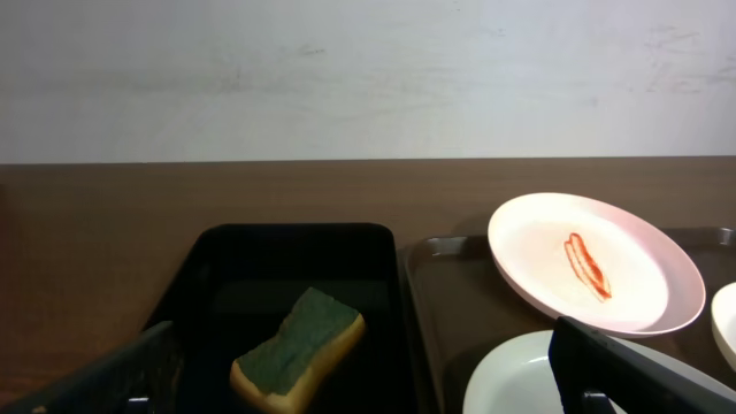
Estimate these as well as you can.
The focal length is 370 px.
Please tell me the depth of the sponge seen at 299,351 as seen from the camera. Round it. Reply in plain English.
About 10 inches.
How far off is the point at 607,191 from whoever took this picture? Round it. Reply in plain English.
It's roughly 21 inches from the lens.
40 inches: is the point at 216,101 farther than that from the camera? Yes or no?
No
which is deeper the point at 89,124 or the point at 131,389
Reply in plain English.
The point at 89,124 lies farther out.
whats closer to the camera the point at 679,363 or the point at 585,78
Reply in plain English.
The point at 679,363 is closest.
